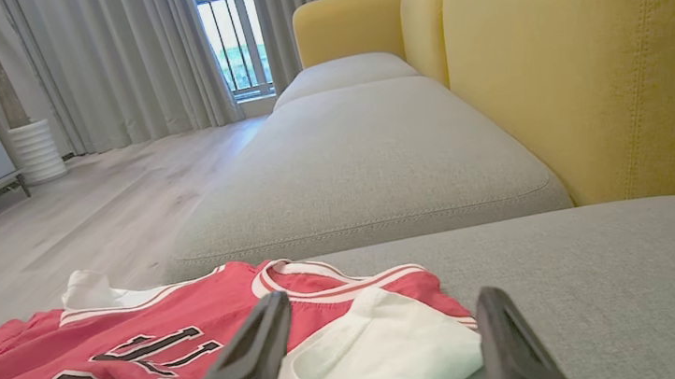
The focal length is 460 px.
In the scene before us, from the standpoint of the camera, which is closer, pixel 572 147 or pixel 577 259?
pixel 577 259

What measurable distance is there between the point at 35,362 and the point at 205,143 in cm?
300.0

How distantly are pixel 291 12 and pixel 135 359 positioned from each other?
3555 mm

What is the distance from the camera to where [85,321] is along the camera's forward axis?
1.136ft

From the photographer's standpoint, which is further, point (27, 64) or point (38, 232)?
point (27, 64)

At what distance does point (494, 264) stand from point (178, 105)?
3.79 meters

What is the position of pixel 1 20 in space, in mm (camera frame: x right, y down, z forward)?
(-2299, -1147, 3512)

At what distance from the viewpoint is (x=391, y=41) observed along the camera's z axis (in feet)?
8.78

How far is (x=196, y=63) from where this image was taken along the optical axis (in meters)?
3.69

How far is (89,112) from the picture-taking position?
380.0cm

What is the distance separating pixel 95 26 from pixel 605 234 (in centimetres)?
399.2

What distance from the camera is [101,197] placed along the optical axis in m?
2.44

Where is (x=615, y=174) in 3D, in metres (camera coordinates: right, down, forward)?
(0.331, -0.020, 0.531)

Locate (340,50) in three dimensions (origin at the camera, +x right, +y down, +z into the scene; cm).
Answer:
(2.6, -76.3, 274.3)

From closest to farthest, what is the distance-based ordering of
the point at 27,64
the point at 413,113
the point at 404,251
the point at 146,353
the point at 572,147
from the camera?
1. the point at 146,353
2. the point at 404,251
3. the point at 572,147
4. the point at 413,113
5. the point at 27,64

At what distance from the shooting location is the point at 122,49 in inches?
144.88

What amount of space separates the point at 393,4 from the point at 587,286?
8.413ft

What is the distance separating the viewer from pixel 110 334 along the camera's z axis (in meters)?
0.33

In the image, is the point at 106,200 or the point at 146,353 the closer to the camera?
the point at 146,353

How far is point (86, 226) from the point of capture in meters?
2.04

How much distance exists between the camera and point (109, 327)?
0.35 m

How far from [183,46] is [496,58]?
125.75 inches

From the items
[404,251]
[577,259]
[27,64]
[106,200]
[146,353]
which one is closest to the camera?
[146,353]
